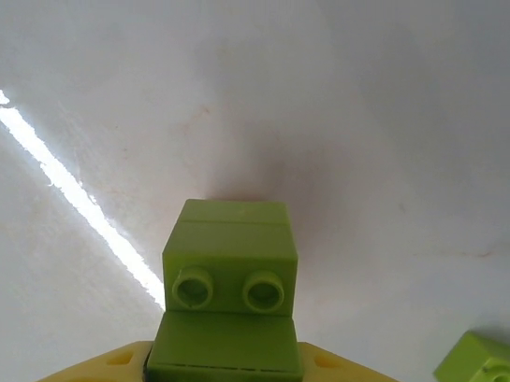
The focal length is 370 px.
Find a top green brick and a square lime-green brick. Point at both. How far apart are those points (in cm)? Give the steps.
Top green brick: at (230, 259), depth ≈ 8.4 cm
Square lime-green brick: at (475, 374), depth ≈ 17.7 cm
Difference across the image ≈ 14.0 cm
Depth difference = 17.7 - 8.4 = 9.3 cm
Distance = √(difference across the image² + depth difference²) = √(14.0² + 9.3²) = 16.8 cm
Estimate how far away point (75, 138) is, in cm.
15.3
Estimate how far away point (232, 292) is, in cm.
8.5
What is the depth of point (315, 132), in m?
0.149
